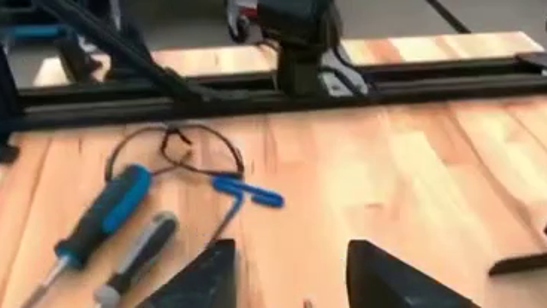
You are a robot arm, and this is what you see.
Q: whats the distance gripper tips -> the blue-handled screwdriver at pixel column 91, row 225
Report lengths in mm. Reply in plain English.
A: I estimate 355 millimetres.
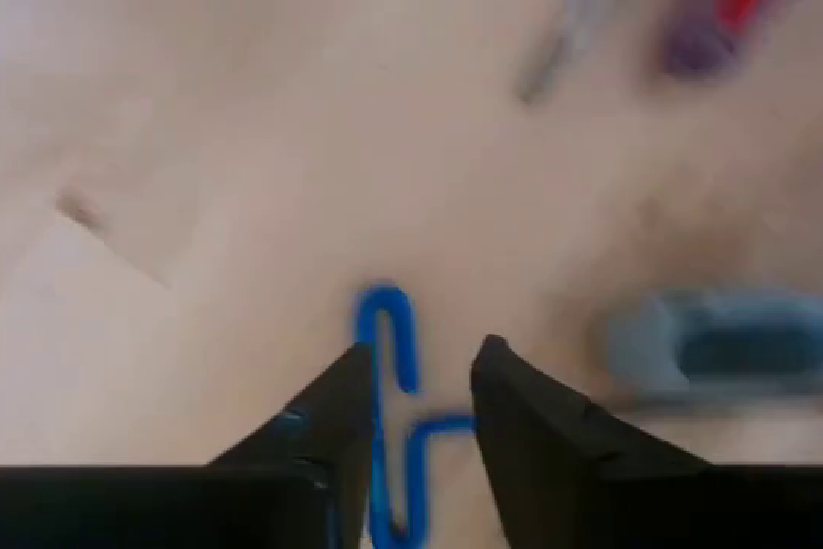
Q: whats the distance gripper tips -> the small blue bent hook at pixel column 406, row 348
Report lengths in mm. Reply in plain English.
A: I estimate 32 millimetres.
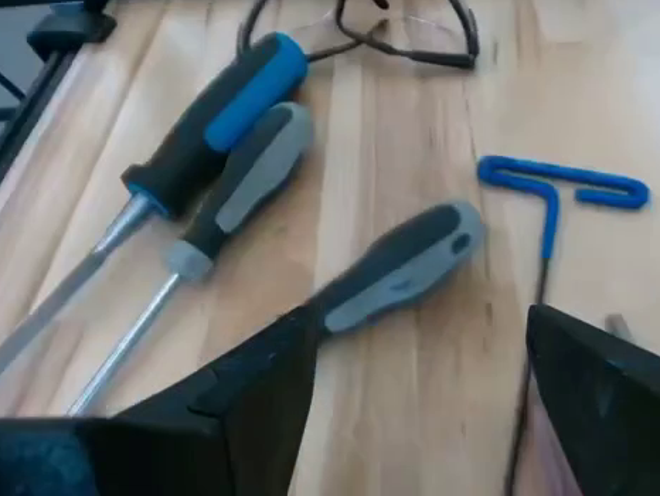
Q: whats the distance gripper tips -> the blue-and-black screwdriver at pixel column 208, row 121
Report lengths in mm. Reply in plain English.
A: I estimate 161 millimetres.
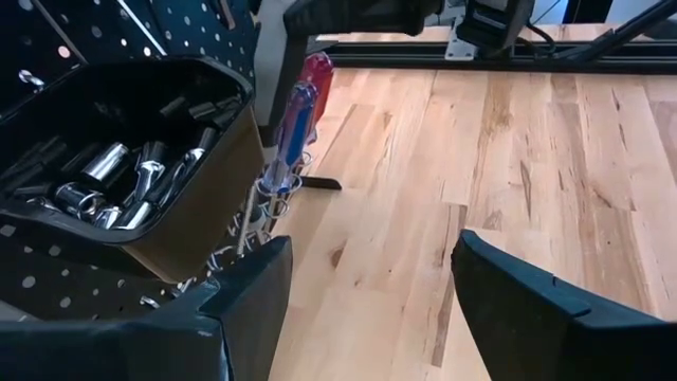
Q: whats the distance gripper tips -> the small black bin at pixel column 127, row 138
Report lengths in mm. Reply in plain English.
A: I estimate 176 millimetres.
